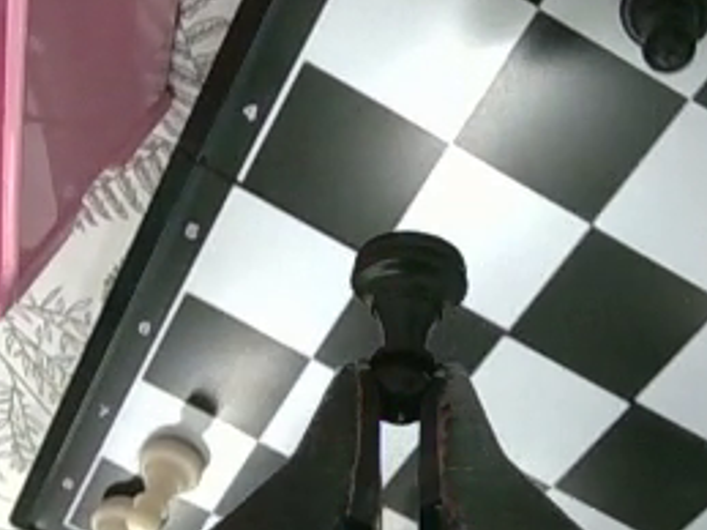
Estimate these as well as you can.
> Could you check which is nearer to the camera, the point at column 530, row 312 or the point at column 473, row 6?
the point at column 473, row 6
> Distance of the point at column 536, row 372 from the lens, in centimeters?
22.8 cm
> I want to know how far the point at column 85, row 222 is from the point at column 372, row 463. Measure in centimeters.
16.4 cm
> In this picture, how far from the camera is the point at column 372, row 463, in centimeters?
10.7 cm
